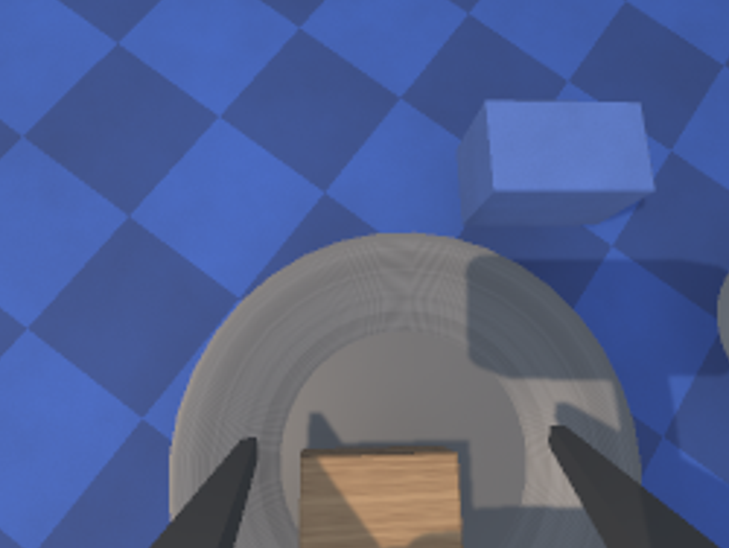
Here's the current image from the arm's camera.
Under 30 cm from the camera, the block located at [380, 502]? Yes
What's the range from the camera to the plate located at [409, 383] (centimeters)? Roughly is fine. Around 21 cm
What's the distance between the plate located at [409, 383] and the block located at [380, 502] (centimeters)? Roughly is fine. Around 5 cm
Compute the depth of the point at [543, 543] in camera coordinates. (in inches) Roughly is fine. Around 8 in
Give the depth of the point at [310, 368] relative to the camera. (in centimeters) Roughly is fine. Around 21 cm
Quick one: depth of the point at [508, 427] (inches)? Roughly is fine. Around 8 in
